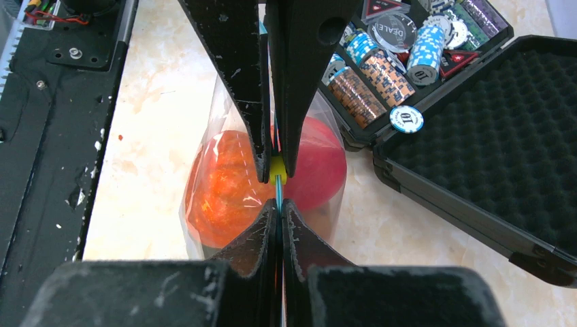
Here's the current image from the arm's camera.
Is the gap between the camera and the orange fruit seen at <221, 191> smaller than 20 inches? True or false? -> True
What's the straight distance from pixel <456, 75> over to the orange fruit seen at <221, 191>? (Unit: inches) -> 14.7 inches
What is the true 3D distance from pixel <33, 71> to pixel <529, 251>? (Unit: inches) -> 21.2 inches
Please tell me the depth of pixel <151, 20> as seen from the camera. (Unit: inches) -> 15.9 inches
the depth at pixel <33, 71>? (Unit: inches) -> 13.7 inches
